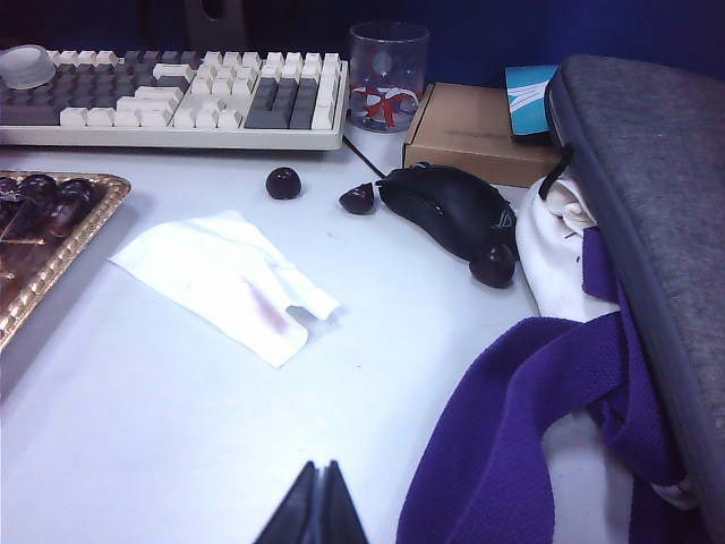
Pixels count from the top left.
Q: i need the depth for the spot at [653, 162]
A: around 0.275 m
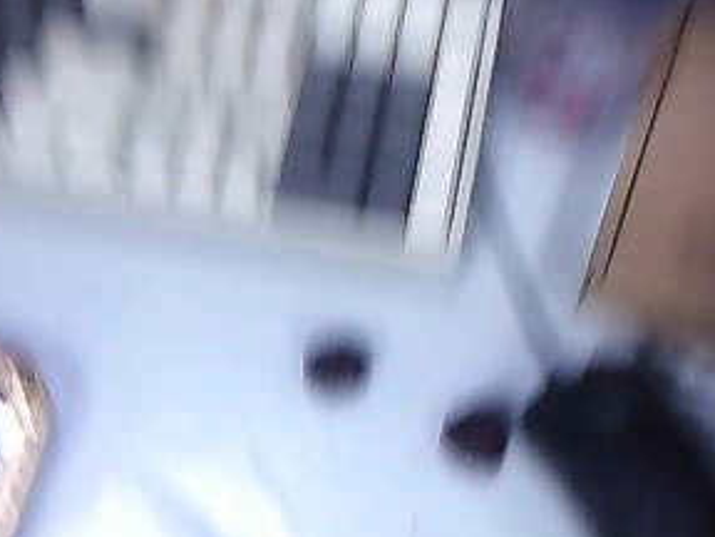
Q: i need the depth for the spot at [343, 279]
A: around 0.516 m
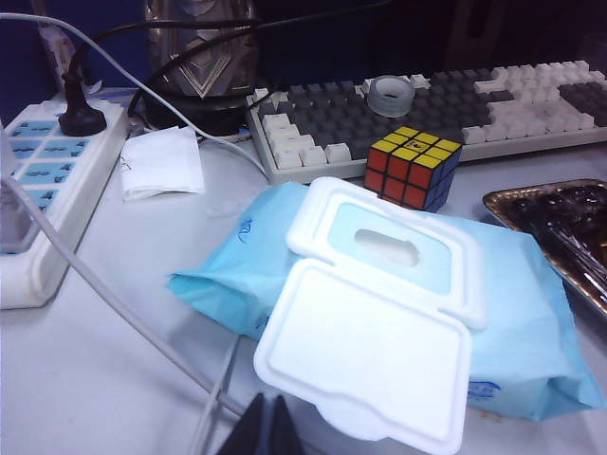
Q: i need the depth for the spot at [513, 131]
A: around 0.423 m
